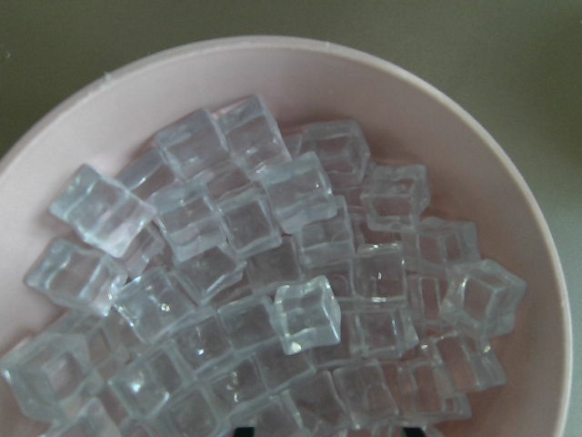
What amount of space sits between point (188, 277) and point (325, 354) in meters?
0.066

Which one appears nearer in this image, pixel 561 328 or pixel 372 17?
pixel 561 328

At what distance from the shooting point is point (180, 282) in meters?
0.169

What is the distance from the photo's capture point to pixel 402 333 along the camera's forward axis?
17.8cm

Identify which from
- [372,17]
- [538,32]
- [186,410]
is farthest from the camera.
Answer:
[538,32]

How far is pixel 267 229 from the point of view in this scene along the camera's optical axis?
170 mm

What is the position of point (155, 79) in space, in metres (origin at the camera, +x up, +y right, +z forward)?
(0.043, -0.043, 0.131)

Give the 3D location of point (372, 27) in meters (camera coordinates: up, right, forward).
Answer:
(0.111, 0.047, 0.247)

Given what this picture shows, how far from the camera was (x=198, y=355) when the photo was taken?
0.171m

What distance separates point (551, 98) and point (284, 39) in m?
0.216

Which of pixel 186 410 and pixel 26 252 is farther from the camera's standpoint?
pixel 186 410

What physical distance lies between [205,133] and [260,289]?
0.221 feet

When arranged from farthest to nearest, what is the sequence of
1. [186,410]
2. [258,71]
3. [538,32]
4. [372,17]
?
1. [538,32]
2. [372,17]
3. [186,410]
4. [258,71]

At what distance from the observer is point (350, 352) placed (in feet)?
0.586

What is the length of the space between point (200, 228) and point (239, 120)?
4.5 cm

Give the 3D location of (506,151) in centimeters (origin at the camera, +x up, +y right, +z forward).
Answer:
(4.0, 13.3, 25.9)

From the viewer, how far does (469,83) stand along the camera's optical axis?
0.257m

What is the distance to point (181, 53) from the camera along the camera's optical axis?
0.417 feet

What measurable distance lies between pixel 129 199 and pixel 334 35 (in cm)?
15.8

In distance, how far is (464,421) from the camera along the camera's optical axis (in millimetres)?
174

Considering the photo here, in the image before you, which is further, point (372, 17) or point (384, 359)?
point (372, 17)

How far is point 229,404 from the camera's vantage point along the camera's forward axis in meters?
0.174
